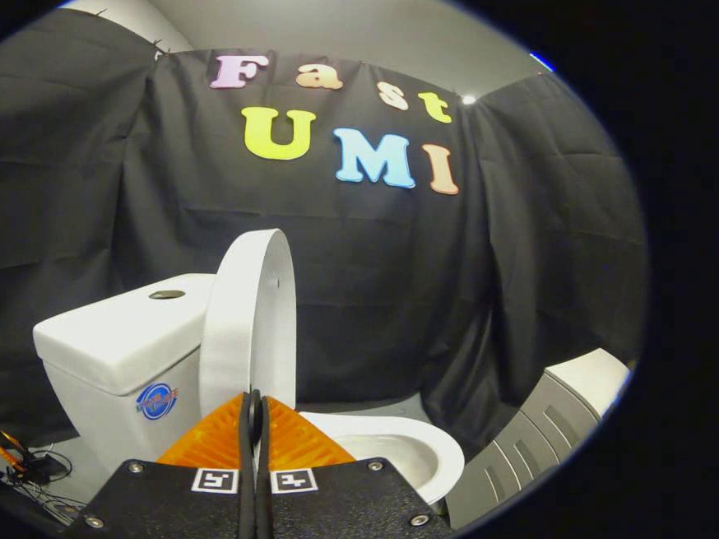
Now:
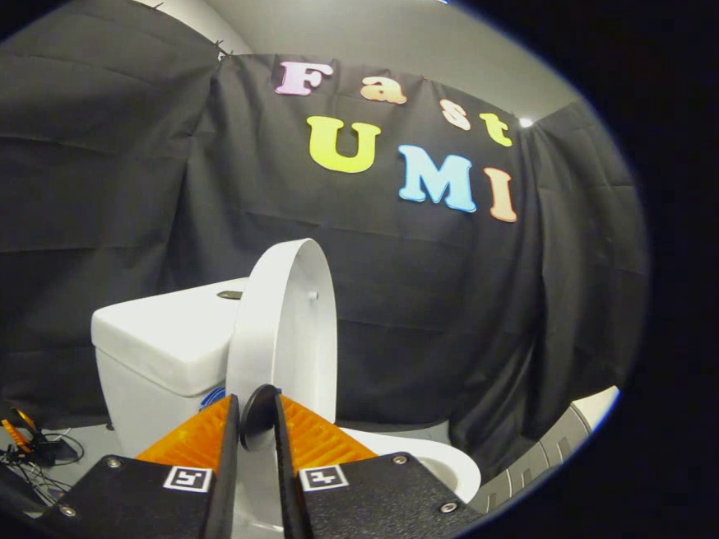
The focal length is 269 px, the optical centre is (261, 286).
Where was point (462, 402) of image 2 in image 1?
[430, 373]
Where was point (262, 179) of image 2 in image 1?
[197, 174]
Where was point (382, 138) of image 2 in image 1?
[318, 123]
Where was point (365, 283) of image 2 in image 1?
[310, 267]
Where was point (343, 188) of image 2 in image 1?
[280, 176]
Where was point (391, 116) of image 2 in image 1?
[326, 101]
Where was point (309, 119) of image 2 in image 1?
[244, 111]
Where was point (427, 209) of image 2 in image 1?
[366, 188]
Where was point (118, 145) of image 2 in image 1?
[55, 155]
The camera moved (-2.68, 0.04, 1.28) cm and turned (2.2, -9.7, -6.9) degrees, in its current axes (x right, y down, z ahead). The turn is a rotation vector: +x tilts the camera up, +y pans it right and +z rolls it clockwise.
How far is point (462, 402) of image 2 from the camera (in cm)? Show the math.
Same point in image 1: (430, 373)
Lens distortion: too large to triangulate
Depth ≈ 87.4 cm
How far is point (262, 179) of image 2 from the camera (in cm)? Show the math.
Same point in image 1: (197, 174)
Lens distortion: too large to triangulate
Depth ≈ 100.3 cm
